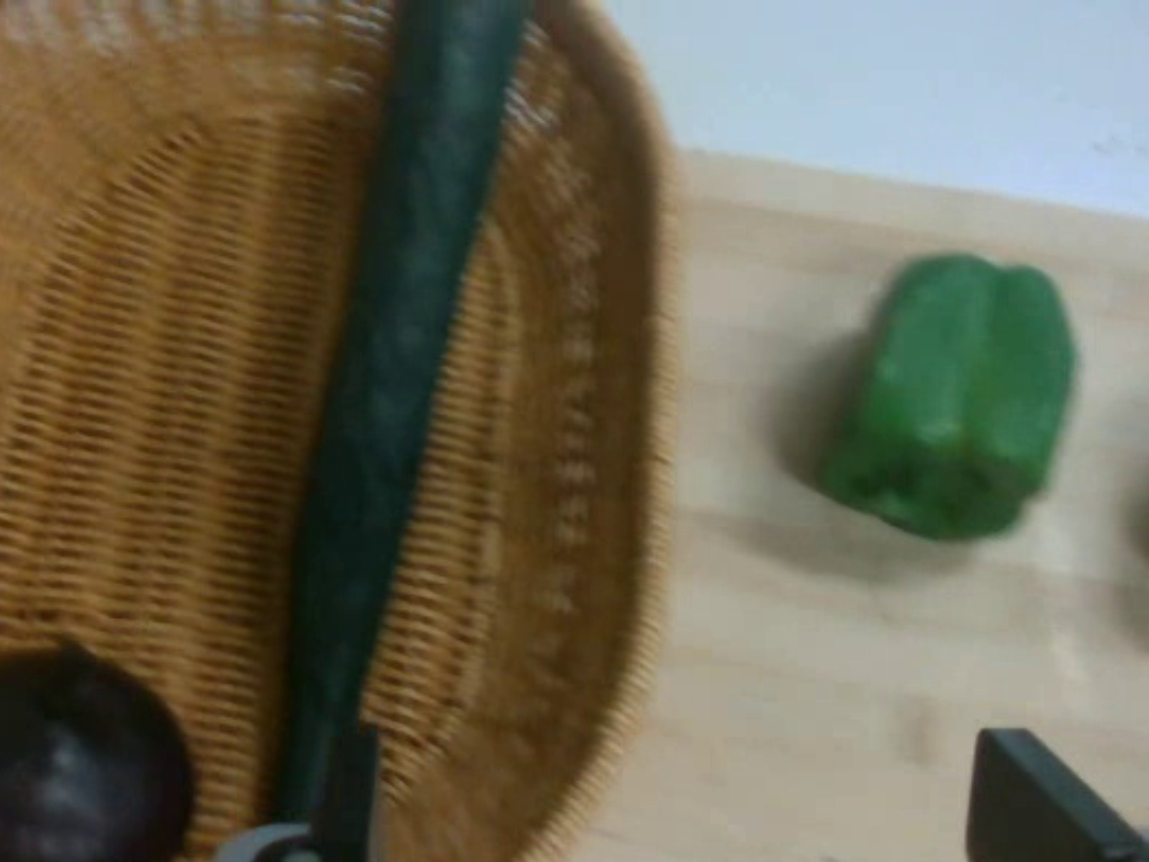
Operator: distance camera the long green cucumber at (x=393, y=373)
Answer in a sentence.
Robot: The depth of the long green cucumber at (x=393, y=373) is 38.2 cm.
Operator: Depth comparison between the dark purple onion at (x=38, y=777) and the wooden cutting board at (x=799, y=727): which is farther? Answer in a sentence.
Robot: Of the dark purple onion at (x=38, y=777) and the wooden cutting board at (x=799, y=727), the one with the larger depth is the wooden cutting board.
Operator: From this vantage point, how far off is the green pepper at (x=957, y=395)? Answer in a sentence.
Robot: The depth of the green pepper at (x=957, y=395) is 39.4 cm.
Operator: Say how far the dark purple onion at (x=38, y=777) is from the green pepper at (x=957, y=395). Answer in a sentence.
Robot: The dark purple onion at (x=38, y=777) and the green pepper at (x=957, y=395) are 28.4 cm apart.
